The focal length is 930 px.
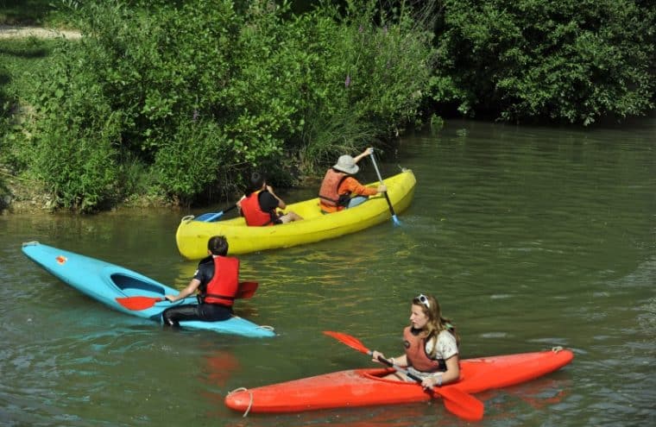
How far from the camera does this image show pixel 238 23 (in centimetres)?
1399

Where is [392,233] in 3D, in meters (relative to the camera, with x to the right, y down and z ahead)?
(0.90, 0.28, 12.99)

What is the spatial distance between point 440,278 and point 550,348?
2.26 meters

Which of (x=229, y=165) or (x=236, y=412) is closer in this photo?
(x=236, y=412)

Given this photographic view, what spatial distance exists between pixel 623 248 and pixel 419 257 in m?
2.79

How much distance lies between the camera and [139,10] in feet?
48.2

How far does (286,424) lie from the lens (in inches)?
279

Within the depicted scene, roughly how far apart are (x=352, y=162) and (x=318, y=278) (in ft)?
9.10

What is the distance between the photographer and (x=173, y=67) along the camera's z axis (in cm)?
1314

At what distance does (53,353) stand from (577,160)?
43.3 feet

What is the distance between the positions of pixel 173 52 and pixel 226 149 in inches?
63.7

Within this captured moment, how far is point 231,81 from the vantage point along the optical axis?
13.9m

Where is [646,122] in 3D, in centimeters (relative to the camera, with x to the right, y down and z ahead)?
(846, -243, 2469)

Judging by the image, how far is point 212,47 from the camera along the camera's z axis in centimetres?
1358

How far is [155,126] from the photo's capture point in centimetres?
1338

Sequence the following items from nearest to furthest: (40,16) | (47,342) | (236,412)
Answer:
(236,412) → (47,342) → (40,16)

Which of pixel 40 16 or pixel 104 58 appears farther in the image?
pixel 40 16

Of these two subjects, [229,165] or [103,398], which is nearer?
[103,398]

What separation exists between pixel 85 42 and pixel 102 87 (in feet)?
2.37

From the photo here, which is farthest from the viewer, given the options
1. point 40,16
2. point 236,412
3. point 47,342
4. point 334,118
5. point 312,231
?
point 40,16

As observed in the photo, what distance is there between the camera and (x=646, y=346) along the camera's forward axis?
29.3ft

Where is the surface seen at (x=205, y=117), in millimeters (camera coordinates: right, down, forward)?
(-1806, -1407, 13664)

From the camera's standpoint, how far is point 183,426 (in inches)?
277
